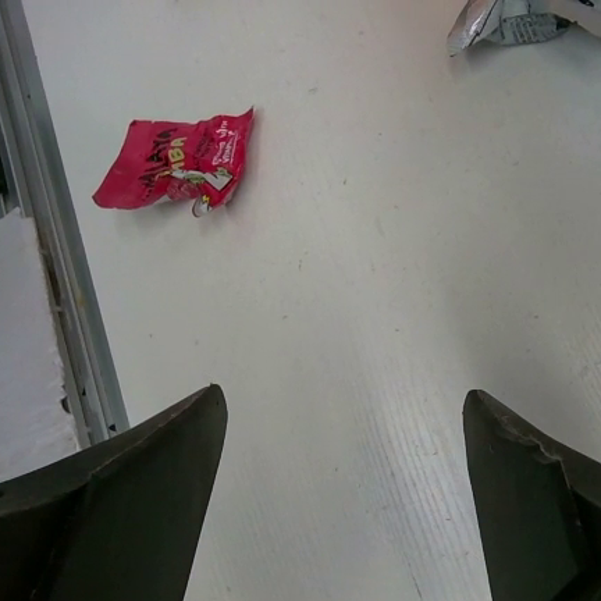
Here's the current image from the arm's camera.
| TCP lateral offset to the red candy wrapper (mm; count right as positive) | -129 |
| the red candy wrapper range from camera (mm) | 366 |
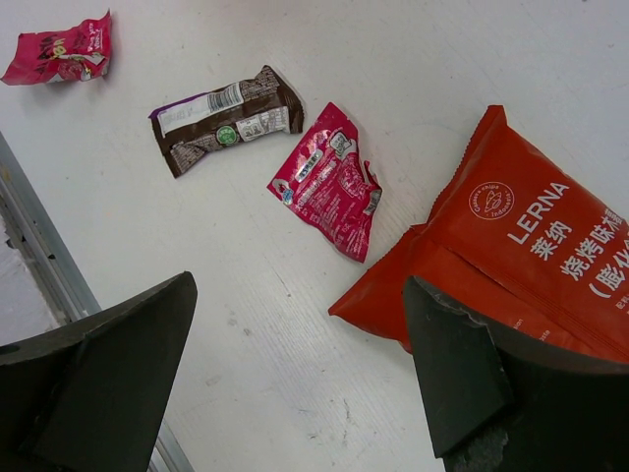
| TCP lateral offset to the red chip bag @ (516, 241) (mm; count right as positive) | 124 |
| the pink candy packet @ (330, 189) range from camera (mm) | 305 |
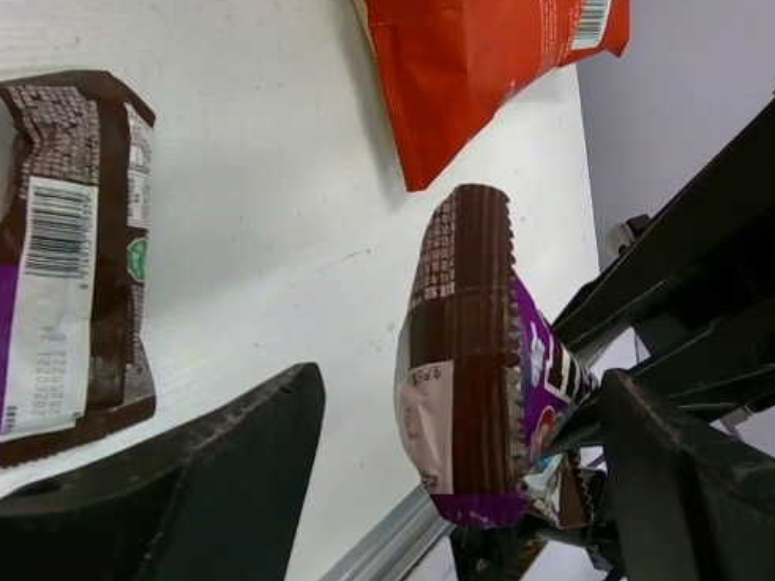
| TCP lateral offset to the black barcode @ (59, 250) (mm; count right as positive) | -130 |
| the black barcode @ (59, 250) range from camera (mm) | 196 |
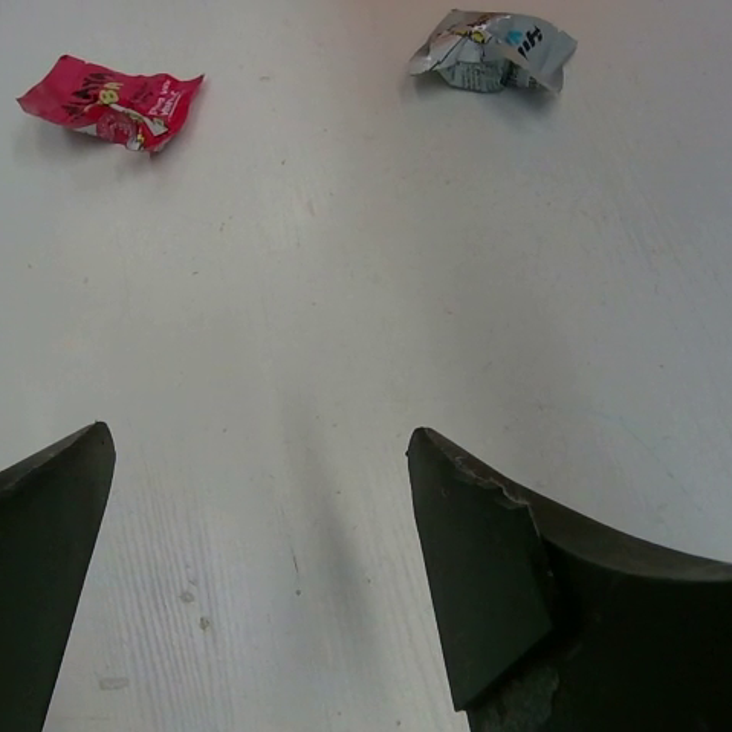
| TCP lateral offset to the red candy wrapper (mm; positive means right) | -86 |
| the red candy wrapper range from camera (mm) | 370 |
